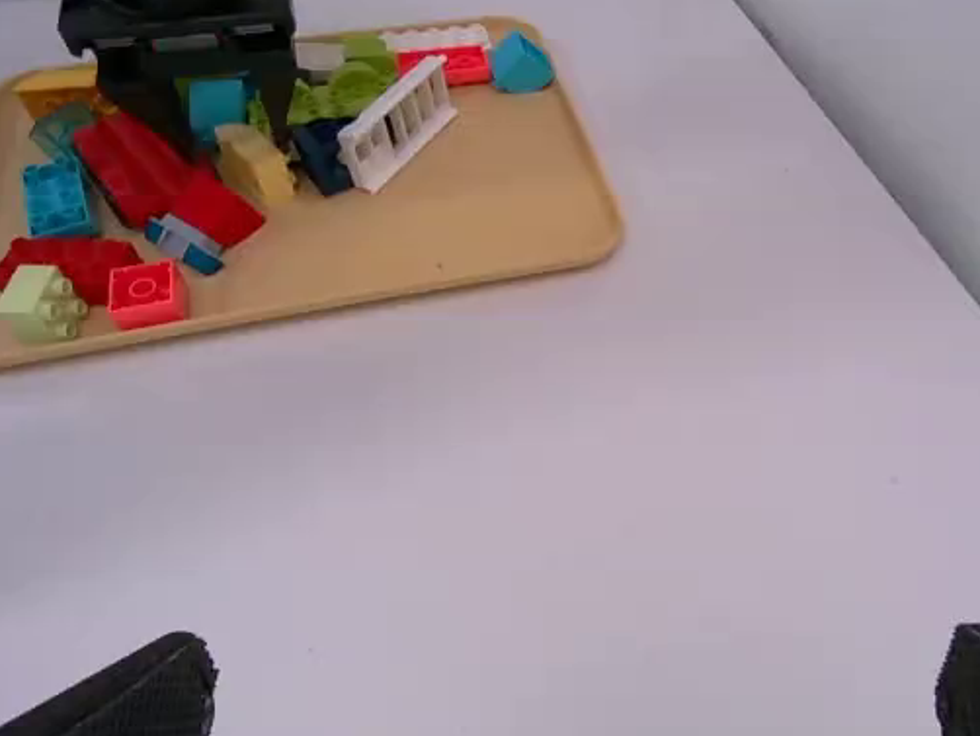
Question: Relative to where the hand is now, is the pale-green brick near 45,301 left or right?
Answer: left

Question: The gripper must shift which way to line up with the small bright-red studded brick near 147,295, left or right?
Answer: left

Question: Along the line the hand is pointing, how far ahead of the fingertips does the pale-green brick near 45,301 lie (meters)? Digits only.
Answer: 0.293

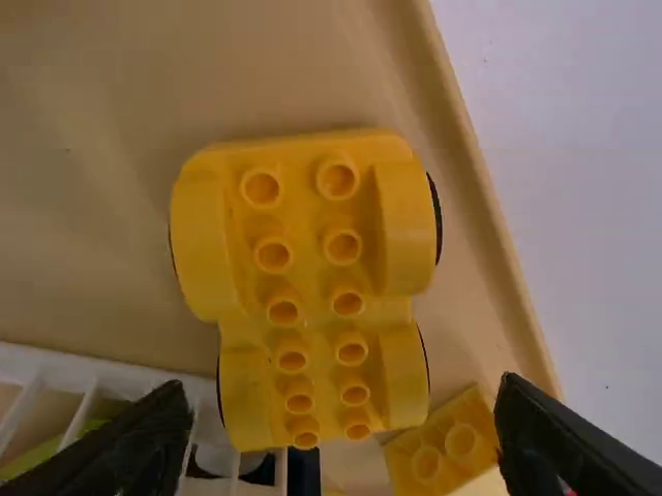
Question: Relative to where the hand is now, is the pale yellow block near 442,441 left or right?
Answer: right

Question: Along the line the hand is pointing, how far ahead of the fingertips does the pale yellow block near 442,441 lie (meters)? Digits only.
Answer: 0.031

